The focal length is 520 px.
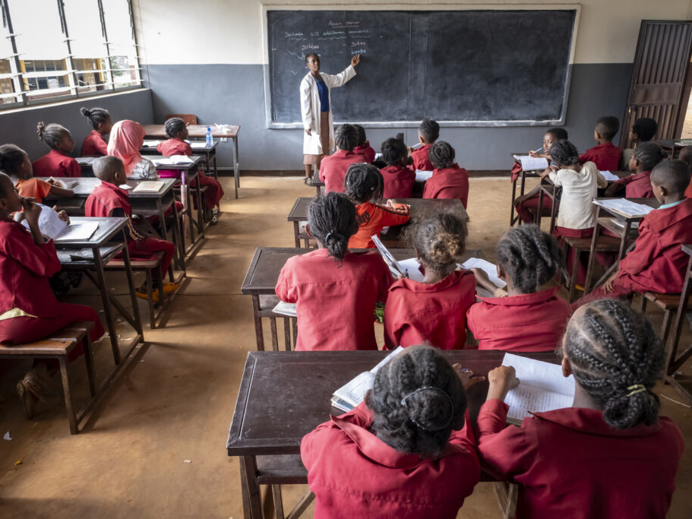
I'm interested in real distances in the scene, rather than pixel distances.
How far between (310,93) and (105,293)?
4.20m

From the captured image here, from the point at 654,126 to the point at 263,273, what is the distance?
421 centimetres

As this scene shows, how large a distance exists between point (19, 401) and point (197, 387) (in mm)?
830

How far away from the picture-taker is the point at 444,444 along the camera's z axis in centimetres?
95

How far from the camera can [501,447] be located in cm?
106

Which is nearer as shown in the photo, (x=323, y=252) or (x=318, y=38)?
(x=323, y=252)

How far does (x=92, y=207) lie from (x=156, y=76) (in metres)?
4.33

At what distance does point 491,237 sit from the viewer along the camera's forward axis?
191 inches

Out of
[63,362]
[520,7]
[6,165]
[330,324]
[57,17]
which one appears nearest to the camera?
[330,324]

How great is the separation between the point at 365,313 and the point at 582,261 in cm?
255

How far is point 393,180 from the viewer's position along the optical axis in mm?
3602

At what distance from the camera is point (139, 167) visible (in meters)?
3.89

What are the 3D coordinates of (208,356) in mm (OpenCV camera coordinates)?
(-776, 549, 2923)

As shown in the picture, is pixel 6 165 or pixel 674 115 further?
pixel 674 115

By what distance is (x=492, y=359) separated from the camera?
1493mm

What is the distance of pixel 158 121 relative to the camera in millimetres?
6954

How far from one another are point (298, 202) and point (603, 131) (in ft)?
9.84

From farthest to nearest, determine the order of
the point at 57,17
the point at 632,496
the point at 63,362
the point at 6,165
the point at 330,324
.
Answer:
the point at 57,17 → the point at 6,165 → the point at 63,362 → the point at 330,324 → the point at 632,496

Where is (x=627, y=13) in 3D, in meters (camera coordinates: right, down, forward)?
(3.59, -3.15, 6.55)

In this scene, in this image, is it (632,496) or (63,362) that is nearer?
(632,496)

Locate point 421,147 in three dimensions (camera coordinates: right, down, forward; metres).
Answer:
(0.67, -0.99, 4.54)

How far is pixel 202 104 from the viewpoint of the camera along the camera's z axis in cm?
686

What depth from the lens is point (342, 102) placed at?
6841mm
